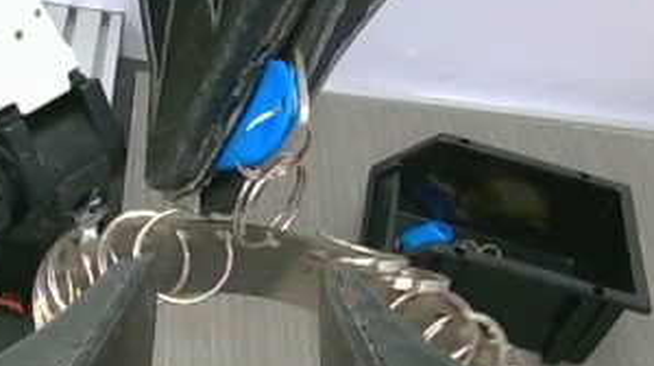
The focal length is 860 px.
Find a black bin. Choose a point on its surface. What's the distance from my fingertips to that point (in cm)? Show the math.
Where the fingertips would meet: at (233, 285), depth ≈ 14.9 cm
Black bin: at (535, 247), depth ≈ 64.8 cm
Ahead = object depth − fingertip depth = 64.8 − 14.9 = 49.9 cm
Right of the fingertips ≈ 22.0 cm
Down from the fingertips ≈ 3.2 cm
Straight-line distance = √(ahead² + right² + down²) = √(49.9² + 22.0² + 3.2²) = 54.6 cm
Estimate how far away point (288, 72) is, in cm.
17.3
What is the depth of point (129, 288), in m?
0.13
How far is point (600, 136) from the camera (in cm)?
77.9
